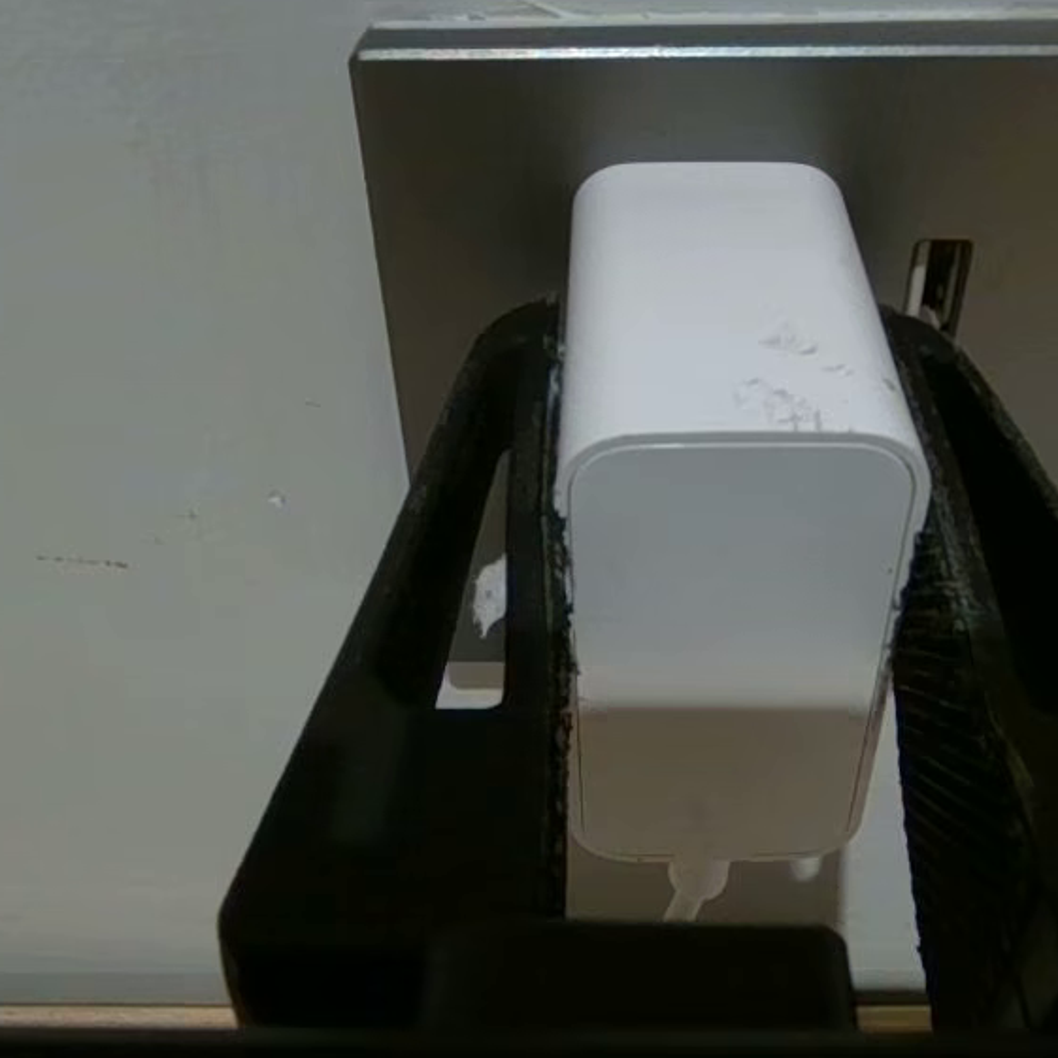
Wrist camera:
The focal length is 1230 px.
Query: Measuring in pixels up from the bottom edge of the photo, is the white adapter at a greater height than the square grey metallic wall socket?
a: no b: yes
Result: a: no
Query: If this image were projected onto a thin translucent screen, which side of the white adapter would the square grey metallic wall socket seem to be on, right or left, to someone standing beside the projector?
a: left b: right
Result: b: right
Query: If a printer prints this photo starting from its bottom edge, which of the white adapter or the square grey metallic wall socket gets printed first?
a: the white adapter b: the square grey metallic wall socket
Result: a: the white adapter
Query: Turned upside down by a half turn, would the image show the white adapter in its right half?
a: yes b: no
Result: b: no
